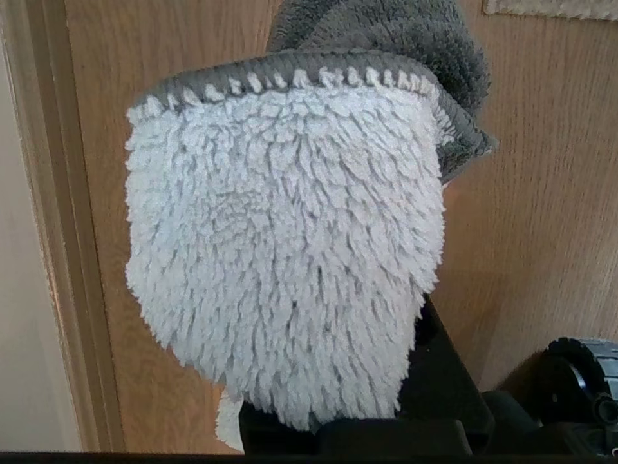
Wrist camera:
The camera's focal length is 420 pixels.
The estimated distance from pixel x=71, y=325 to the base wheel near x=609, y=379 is 581 mm.
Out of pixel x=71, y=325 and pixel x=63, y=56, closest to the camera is pixel x=63, y=56.
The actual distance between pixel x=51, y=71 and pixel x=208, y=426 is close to 493 mm.
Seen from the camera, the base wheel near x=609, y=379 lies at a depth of 432 mm.
